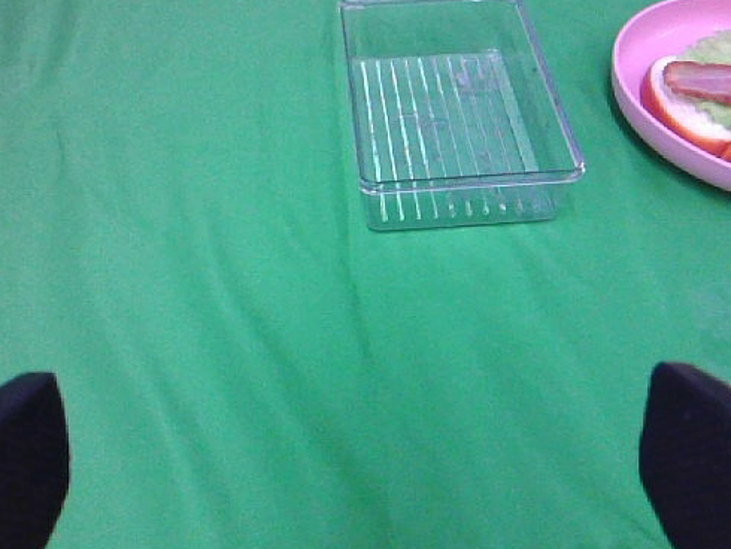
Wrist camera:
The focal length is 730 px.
> is the spot at 475,230 behind the spot at 93,502 depth-wise
yes
> Please report the distance between the lens and the spot at 536,248. [mm] Answer in a sentence.
The distance from the camera to the spot at 536,248 is 458 mm.
> Report the depth value at the spot at 597,381. [mm] Answer in a sentence.
The distance between the lens and the spot at 597,381 is 406 mm.
